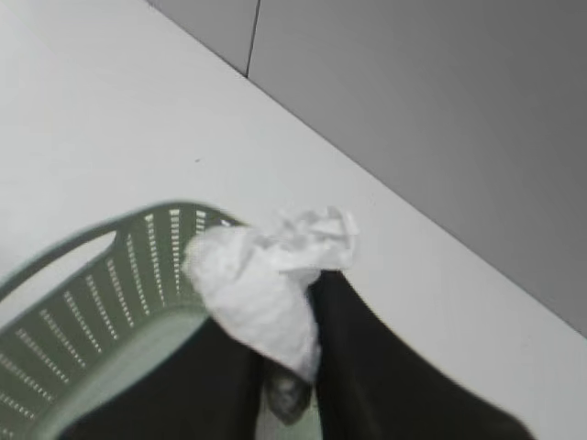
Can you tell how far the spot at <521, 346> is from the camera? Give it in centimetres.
30.3 centimetres
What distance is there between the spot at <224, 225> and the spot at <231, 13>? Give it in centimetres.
23.9 centimetres
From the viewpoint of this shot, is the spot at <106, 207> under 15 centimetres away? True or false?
false
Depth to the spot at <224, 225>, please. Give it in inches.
8.2 inches
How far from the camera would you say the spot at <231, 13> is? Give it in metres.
0.377 metres
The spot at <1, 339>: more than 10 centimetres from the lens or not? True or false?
true
